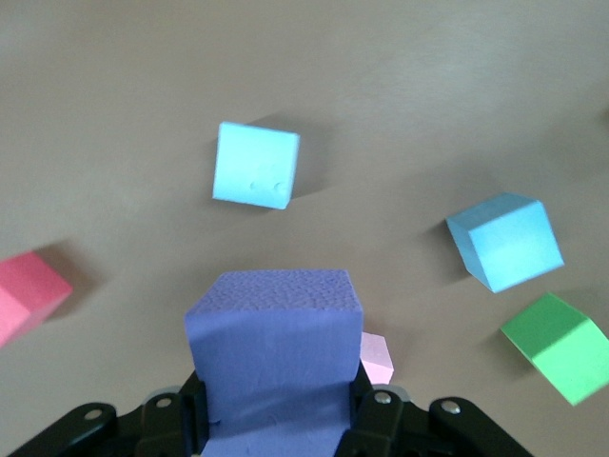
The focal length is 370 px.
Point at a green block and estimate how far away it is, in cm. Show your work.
Pixel: (555, 335)
Opposite edges: (539, 369), (591, 320)
Apparent size = √((591 - 539)² + (369 - 320)²) = 71 px
True size ≈ 6.1 cm
Depth = focal length × true size / apparent size = 370 × 6.1 / 71 = 31.8 cm
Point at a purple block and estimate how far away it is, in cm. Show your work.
Pixel: (273, 335)
Opposite edges: (196, 363), (359, 362)
Apparent size = √((359 - 196)² + (363 - 362)²) = 163 px
True size ≈ 5.5 cm
Depth = focal length × true size / apparent size = 370 × 5.5 / 163 = 12.5 cm
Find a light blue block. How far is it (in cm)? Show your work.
Pixel: (257, 157)
Opposite edges: (217, 159), (294, 172)
Apparent size = √((294 - 217)² + (172 - 159)²) = 78 px
True size ≈ 6.2 cm
Depth = focal length × true size / apparent size = 370 × 6.2 / 78 = 29.4 cm
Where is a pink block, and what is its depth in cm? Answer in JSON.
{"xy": [32, 290], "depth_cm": 34.6}
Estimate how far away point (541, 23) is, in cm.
31.4
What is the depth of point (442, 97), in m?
0.33
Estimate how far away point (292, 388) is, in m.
0.12
